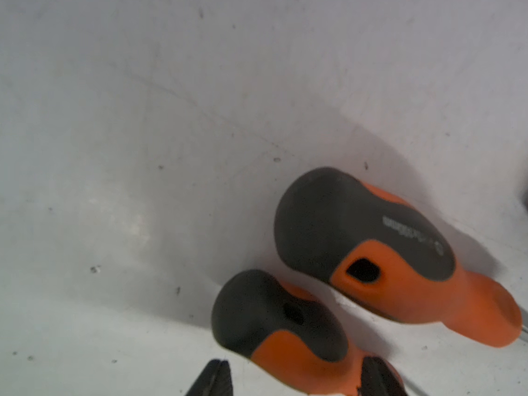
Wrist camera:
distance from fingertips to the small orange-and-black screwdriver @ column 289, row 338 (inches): 0.7
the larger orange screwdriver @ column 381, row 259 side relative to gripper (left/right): right
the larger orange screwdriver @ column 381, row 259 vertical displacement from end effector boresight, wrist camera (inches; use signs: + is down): -1.6
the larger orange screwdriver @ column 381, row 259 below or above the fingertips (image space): above
